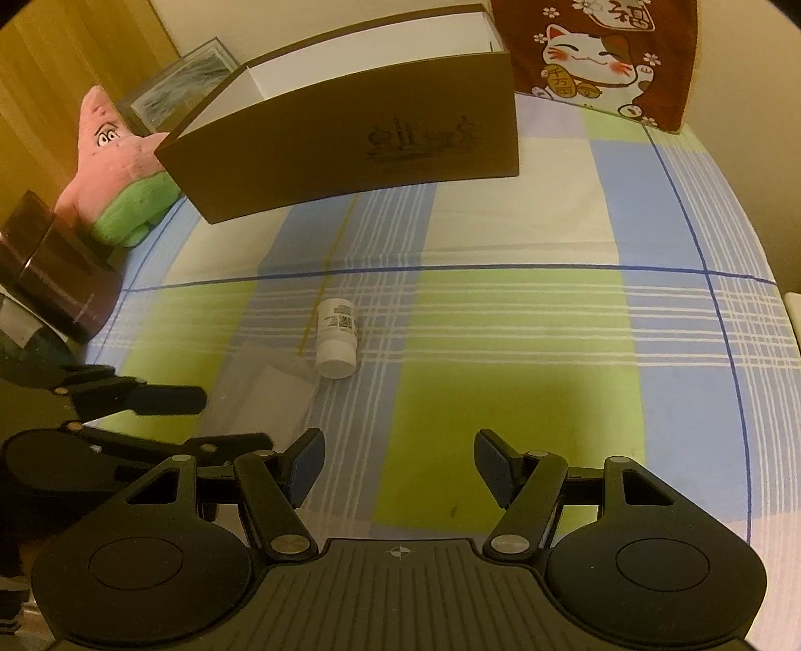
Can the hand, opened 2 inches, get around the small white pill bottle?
yes

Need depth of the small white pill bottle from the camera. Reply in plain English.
The small white pill bottle has a depth from the camera of 9.4 inches.

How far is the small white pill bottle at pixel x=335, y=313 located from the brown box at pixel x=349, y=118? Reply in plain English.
The direct distance between the small white pill bottle at pixel x=335, y=313 and the brown box at pixel x=349, y=118 works out to 6.5 inches.

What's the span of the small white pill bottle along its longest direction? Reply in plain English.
The estimated length of the small white pill bottle is 2.1 inches.

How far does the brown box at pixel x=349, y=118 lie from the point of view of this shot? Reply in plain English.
From the viewpoint of this photo, the brown box at pixel x=349, y=118 is 10.3 inches away.

